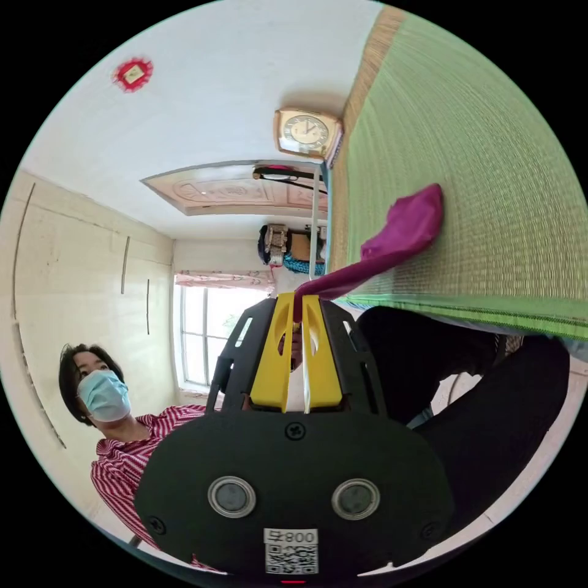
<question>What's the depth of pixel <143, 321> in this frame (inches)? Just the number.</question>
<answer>96</answer>
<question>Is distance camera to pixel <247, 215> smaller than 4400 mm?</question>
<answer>yes</answer>
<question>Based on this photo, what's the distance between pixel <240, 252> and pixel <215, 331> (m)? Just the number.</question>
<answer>1.80</answer>
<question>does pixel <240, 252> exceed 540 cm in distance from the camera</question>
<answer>no</answer>
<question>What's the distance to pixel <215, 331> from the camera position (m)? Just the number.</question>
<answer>3.53</answer>
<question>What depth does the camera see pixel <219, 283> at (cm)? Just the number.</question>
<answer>317</answer>
